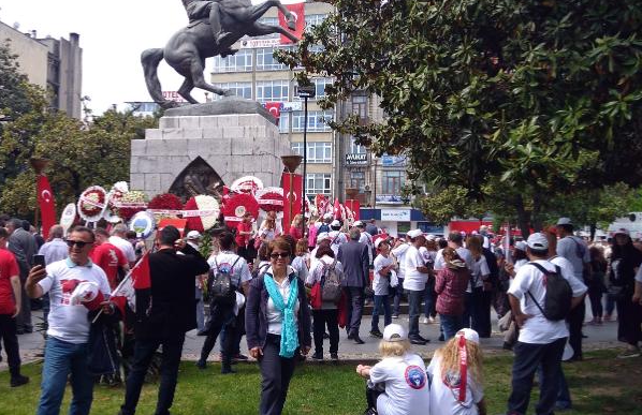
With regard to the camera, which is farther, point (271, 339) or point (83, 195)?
point (83, 195)

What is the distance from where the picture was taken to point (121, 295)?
740 cm

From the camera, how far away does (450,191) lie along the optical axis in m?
36.6

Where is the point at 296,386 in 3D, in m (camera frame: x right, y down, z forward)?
(-0.28, 2.07, 8.29)

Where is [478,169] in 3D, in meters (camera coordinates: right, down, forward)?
(1.77, -0.42, 8.08)

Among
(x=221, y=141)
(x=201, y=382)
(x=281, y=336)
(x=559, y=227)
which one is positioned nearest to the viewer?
(x=281, y=336)

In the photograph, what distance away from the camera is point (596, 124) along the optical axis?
664 cm

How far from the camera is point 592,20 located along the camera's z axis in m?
7.33

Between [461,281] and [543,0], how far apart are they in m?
3.90

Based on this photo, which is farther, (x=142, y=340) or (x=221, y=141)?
(x=221, y=141)

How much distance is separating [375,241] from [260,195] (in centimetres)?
456

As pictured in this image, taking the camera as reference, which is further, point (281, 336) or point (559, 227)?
point (559, 227)

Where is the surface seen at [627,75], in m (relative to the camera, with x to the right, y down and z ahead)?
(2.79, -1.20, 6.56)

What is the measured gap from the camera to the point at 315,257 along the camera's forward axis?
10.0 meters

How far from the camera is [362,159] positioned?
5605 cm

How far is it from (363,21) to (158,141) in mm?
7651

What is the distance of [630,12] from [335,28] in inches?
247

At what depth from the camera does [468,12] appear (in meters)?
8.57

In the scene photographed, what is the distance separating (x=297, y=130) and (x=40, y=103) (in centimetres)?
2762

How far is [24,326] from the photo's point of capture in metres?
11.8

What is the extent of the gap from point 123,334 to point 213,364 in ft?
6.43

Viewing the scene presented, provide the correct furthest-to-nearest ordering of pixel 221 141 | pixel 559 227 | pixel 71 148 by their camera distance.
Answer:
1. pixel 71 148
2. pixel 221 141
3. pixel 559 227

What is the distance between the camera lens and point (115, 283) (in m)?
8.02
